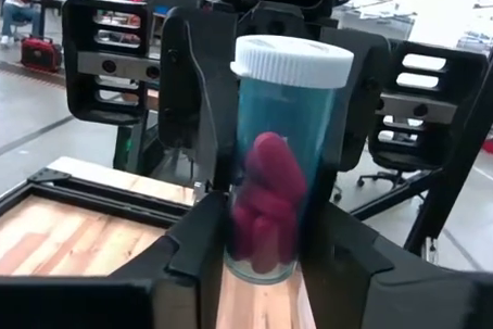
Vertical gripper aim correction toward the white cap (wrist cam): up
